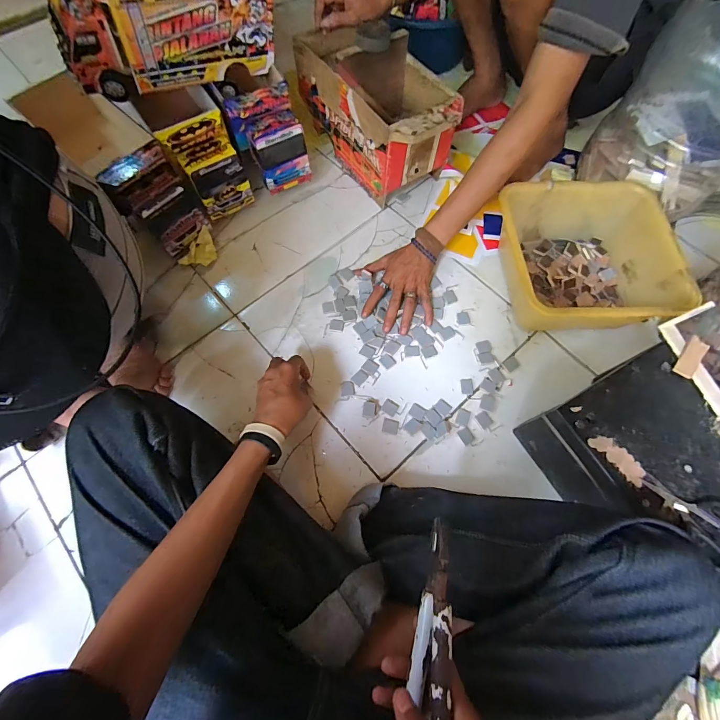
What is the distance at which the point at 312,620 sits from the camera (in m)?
0.380

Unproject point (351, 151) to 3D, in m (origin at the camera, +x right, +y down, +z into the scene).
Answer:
(-0.017, -0.431, 0.742)

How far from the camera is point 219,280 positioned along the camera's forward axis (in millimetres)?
699

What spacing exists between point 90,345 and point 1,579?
1.299 feet

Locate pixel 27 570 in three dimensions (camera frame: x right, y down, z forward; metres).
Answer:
(-0.468, 0.296, 0.505)

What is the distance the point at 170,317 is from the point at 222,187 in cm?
26.5

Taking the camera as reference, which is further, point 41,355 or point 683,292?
point 683,292

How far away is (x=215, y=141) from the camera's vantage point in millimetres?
649

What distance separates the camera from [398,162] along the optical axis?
668mm

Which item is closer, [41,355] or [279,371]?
[41,355]

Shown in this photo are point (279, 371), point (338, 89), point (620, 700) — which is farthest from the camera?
point (338, 89)

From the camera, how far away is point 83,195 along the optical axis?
39.4cm

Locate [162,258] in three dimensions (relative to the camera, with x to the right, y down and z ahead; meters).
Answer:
(-0.376, -0.194, 0.685)

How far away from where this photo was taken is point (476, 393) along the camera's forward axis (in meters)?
0.606

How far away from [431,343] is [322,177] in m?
0.452

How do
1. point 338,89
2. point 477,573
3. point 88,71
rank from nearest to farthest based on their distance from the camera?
point 477,573
point 88,71
point 338,89

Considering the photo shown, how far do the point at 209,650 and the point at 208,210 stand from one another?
68.2 centimetres

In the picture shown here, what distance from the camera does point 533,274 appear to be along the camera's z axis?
2.253 feet

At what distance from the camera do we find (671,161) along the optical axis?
0.610 meters

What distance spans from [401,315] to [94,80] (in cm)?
61.6

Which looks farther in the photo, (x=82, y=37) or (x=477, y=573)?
(x=82, y=37)

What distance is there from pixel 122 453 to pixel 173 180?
50.4 centimetres

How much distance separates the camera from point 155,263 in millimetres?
679
